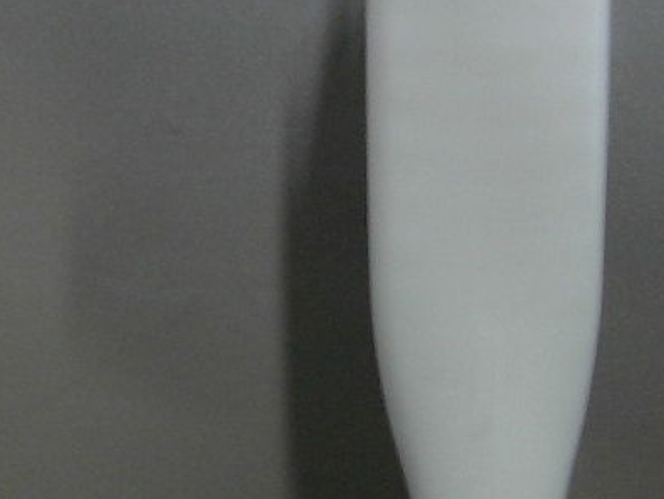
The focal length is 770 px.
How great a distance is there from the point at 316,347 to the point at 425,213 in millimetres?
118

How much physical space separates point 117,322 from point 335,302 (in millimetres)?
64

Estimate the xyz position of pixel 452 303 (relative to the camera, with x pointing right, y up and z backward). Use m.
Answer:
(0.019, -0.008, -0.118)

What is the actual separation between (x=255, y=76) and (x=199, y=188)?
3.7 centimetres

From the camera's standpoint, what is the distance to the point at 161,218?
0.766ft

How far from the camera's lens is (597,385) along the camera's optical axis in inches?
8.76

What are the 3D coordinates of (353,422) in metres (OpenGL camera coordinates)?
(0.007, -0.050, -0.230)

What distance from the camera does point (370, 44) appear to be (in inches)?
4.85

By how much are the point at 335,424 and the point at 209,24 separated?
12.4cm

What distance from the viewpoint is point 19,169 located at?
0.777 ft

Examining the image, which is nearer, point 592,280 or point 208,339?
point 592,280

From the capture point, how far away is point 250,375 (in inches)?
9.14

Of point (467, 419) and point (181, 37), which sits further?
point (181, 37)

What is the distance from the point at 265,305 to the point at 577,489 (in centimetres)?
10.6

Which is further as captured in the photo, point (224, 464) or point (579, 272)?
point (224, 464)

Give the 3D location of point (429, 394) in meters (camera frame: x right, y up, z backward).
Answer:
(0.015, -0.023, -0.122)

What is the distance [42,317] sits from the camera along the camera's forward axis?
237mm

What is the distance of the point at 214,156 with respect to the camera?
232 mm

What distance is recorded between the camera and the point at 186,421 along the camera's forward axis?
0.768 ft

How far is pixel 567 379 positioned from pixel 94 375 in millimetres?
158

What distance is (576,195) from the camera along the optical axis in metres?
0.12
